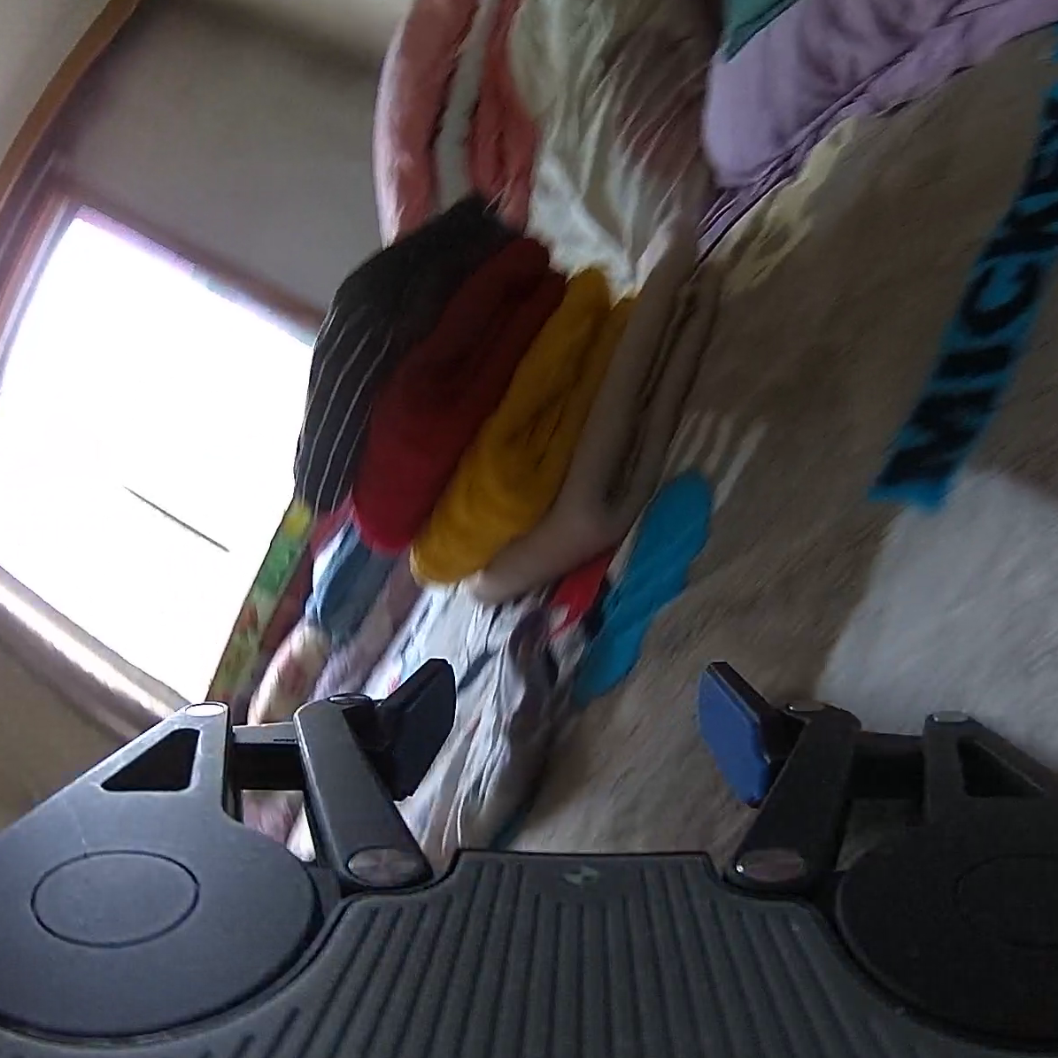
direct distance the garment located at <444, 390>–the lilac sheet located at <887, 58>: 29.8 centimeters.
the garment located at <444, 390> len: 21.8 centimeters.
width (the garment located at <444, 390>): 5.4 centimeters.
